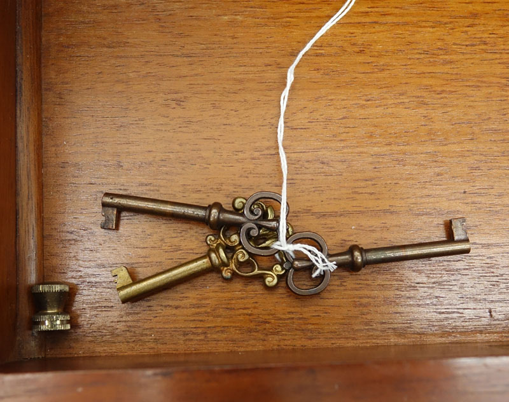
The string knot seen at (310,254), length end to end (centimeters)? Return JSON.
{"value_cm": 2.5}
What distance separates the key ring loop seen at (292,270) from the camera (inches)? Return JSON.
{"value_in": 14.1}
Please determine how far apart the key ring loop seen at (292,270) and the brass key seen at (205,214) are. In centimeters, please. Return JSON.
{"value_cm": 4.2}
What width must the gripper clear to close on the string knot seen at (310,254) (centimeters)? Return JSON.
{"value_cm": 1.1}
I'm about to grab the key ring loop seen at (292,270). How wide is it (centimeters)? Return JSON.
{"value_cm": 1.8}
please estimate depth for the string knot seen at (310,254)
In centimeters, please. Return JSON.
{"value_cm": 35.2}
